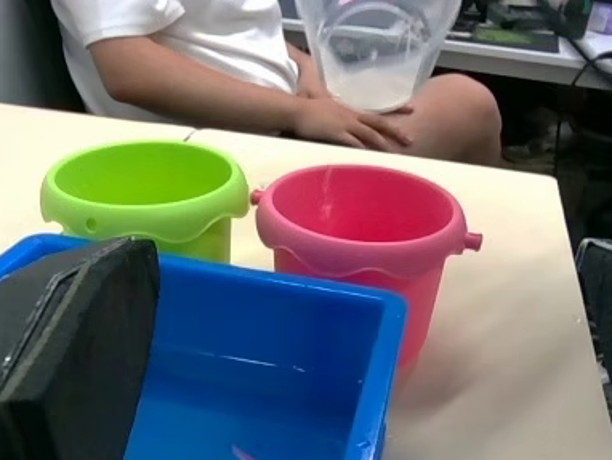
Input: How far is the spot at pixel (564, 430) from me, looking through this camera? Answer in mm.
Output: 329 mm.
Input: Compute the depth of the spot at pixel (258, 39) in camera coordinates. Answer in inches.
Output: 39.4 in.
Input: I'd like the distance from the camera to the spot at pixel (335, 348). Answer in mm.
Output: 299 mm.
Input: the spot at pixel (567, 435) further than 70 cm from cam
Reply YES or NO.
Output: NO.
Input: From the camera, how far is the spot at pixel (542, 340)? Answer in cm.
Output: 39.8 cm.
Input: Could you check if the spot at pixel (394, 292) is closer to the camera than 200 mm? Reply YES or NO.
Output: NO.
